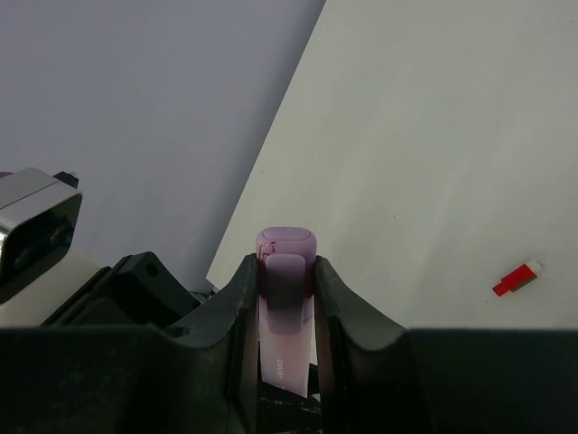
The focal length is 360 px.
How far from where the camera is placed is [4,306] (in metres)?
0.14

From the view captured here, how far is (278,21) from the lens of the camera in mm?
623

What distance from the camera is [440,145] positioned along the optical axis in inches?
15.30

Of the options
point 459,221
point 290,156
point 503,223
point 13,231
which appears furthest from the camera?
point 290,156

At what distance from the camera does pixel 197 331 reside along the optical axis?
0.245ft

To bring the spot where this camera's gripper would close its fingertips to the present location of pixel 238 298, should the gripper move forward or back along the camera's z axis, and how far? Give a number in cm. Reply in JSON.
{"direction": "back", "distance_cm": 5.1}

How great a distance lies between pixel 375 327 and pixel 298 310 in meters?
0.07

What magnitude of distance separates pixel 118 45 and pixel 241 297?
0.52m

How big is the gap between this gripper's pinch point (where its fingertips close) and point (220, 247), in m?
0.49

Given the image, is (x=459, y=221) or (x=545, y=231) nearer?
(x=545, y=231)

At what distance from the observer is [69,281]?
0.16 m

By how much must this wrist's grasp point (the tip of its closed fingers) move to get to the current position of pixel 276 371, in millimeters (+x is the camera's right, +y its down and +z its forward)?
(-5, 49, 11)

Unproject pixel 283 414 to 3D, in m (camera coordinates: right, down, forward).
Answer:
(-0.005, 0.093, 0.168)

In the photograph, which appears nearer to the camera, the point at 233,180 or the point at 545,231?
the point at 545,231

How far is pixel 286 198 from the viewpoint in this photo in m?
0.54

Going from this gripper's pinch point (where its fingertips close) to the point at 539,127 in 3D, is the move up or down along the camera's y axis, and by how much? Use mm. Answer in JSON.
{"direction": "up", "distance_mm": 106}

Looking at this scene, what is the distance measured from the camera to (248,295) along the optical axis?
101 mm

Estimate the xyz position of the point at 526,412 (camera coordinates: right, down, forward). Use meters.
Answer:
(0.019, 0.016, 0.029)

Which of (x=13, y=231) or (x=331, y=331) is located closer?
(x=331, y=331)

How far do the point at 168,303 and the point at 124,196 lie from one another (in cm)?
42.3

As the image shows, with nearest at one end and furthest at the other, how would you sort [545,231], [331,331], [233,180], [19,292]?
[331,331], [19,292], [545,231], [233,180]

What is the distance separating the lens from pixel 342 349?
0.07 meters

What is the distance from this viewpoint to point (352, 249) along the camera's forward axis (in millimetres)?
428

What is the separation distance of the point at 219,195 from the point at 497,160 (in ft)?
1.47

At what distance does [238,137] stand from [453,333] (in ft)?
2.08

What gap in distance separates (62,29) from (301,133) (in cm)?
34.3

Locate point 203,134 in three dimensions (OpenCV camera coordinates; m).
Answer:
(-0.150, -0.145, 0.593)
